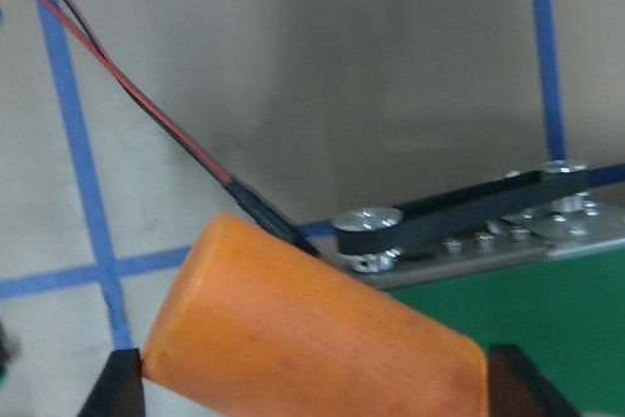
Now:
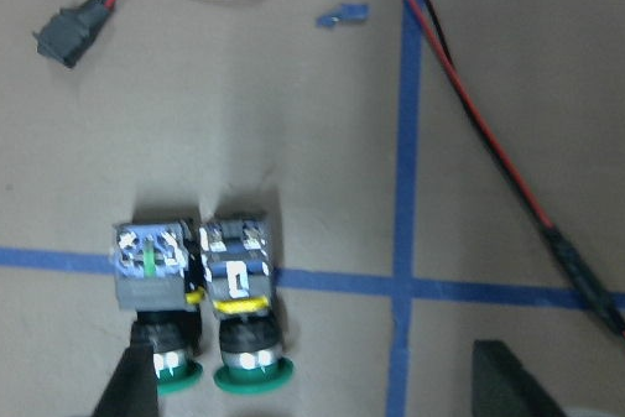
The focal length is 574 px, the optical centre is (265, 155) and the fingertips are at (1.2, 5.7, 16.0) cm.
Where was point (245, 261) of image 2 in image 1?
out of view
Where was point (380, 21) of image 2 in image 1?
[16, 21]
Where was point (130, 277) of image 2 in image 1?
out of view
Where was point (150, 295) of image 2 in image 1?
out of view
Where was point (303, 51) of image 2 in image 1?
out of view
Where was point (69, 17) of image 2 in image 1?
out of view
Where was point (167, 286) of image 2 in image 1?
out of view
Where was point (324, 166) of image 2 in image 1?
[0, 176]
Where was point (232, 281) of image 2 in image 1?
out of view
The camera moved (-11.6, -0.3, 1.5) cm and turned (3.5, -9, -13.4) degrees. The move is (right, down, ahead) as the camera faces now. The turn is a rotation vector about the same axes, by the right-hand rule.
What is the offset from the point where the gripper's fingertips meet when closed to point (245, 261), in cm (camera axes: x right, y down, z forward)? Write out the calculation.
Match in image 1: out of view, so can't triangulate
Estimated depth ≈ 25.8 cm
Right of the camera = (x - centre x) × depth / focal length = (245 - 265) × 25.8 / 574 = -0.9 cm
Down from the camera = (y - centre y) × depth / focal length = (261 - 155) × 25.8 / 574 = 4.8 cm
Offset = (right, down, depth) - fingertips = (-0.9, 4.8, 25.8) - (1.2, 5.7, 16.0) = (-2.1, -0.9, 9.8) cm
If I closed now, would that point be between the fingertips? no
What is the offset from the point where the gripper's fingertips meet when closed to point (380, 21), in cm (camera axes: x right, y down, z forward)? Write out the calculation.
Match in image 1: (16, 21)
Lens distortion: small
Without the rotation = (16, 21) rotated by (-3.5, 9, 13.4) degrees = (150, 22)
Shift in x = 150 - 380 = -230 px
Pixels from centre = 150 - 265 = -115 px
Depth = (focal length × move right - pixels from centre × move ahead) / shift = (574 × (-11.6) - (-115) × 1.5) / (-230) = (-6658.4 - (-172.5)) / (-230) = -6485.9 / (-230) = 28.2 cm
Right of the camera = (x - centre x) × depth / focal length = (380 - 265) × 28.2 / 574 = 5.6 cm
Down from the camera = (y - centre y) × depth / focal length = (21 - 155) × 28.2 / 574 = -6.6 cm
Offset = (right, down, depth) - fingertips = (5.6, -6.6, 28.2) - (1.2, 5.7, 16.0) = (4.4, -12.3, 12.2) cm
If I closed now, would that point be between the fingertips? no
